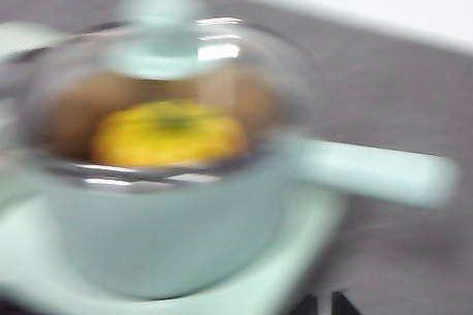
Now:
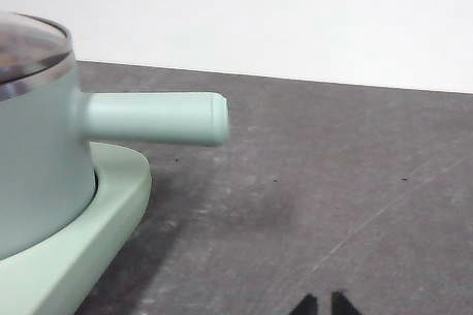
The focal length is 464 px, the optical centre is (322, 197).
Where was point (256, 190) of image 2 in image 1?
[434, 210]
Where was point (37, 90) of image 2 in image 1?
[282, 153]
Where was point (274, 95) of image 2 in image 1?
[460, 79]
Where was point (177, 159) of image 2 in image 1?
hidden
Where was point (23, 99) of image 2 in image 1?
[270, 164]
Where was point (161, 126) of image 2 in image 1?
[380, 187]
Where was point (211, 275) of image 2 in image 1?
[384, 309]
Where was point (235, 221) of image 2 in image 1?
[411, 246]
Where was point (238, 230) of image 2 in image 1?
[412, 259]
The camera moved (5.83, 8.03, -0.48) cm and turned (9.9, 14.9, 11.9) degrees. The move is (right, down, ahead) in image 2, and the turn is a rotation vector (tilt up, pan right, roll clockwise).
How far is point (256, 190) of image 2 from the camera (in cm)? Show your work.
In image 1: (434, 210)
Lens distortion: small
Corrected for the turn = (434, 210) rotated by (-9.9, -14.9, -11.9) degrees = (321, 279)
Parallax in y = 279 - 190 = 89 px
Pixels from centre = 279 - 197 = 82 px
Depth = (focal length · move down - pixels from centre · move ahead) / parallax = (464 · 8.03 - 82 · (-0.48)) / 89 = (3725.92 - (-39.36)) / 89 = 3765.28 / 89 = 42.3 cm
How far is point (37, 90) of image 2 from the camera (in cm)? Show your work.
In image 1: (282, 153)
Lens distortion: small
Corrected for the turn = (282, 153) rotated by (-9.9, -14.9, -11.9) degrees = (155, 256)
Parallax in y = 256 - 90 = 166 px
Pixels from centre = 256 - 197 = 59 px
Depth = (focal length · move down - pixels from centre · move ahead) / parallax = (464 · 8.03 - 59 · (-0.48)) / 166 = (3725.92 - (-28.32)) / 166 = 3754.24 / 166 = 22.6 cm
